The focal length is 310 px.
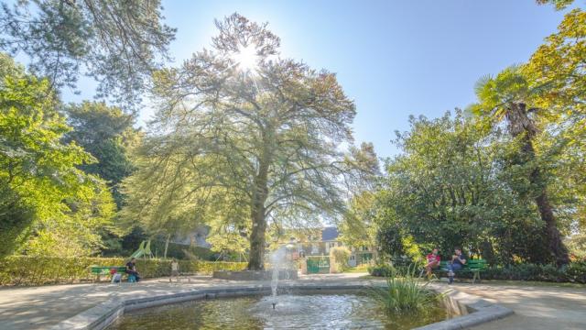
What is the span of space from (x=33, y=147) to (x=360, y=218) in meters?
17.1

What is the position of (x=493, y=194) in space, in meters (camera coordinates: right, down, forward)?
(9.18, 1.36, 14.05)

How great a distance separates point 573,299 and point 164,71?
1347cm

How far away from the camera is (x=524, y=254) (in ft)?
48.2

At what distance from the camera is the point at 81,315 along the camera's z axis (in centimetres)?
585

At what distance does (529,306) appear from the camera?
6.39 meters

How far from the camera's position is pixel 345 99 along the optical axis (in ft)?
59.8

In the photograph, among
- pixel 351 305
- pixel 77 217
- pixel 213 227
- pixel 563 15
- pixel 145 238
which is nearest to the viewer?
pixel 351 305

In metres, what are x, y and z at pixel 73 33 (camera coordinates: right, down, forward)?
(-5.69, -3.41, 7.98)

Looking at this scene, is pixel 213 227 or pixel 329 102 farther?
pixel 213 227

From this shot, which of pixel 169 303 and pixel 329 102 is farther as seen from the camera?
pixel 329 102

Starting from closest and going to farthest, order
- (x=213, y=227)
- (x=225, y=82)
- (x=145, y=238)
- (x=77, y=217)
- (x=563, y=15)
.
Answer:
(x=563, y=15)
(x=225, y=82)
(x=77, y=217)
(x=213, y=227)
(x=145, y=238)

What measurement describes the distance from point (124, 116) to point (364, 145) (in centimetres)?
2491

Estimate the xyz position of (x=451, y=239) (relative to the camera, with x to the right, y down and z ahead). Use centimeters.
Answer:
(798, 375, 1545)

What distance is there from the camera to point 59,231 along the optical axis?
61.5ft

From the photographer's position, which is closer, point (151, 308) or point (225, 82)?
point (151, 308)

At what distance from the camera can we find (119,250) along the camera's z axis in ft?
101

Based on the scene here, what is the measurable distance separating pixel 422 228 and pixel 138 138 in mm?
17171

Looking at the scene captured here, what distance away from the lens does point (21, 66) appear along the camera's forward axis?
11.7 m

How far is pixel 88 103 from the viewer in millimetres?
38500

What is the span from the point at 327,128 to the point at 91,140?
104ft

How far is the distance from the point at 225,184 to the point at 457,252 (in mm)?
10993

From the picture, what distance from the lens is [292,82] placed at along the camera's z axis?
16.9m
